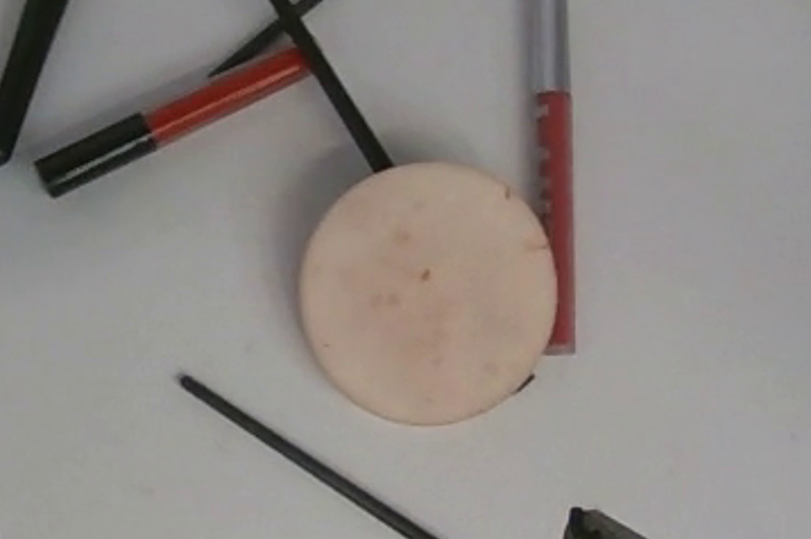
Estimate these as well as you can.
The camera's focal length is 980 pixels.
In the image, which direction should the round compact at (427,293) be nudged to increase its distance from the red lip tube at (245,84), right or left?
right
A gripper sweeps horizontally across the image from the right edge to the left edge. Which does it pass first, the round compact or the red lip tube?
the round compact
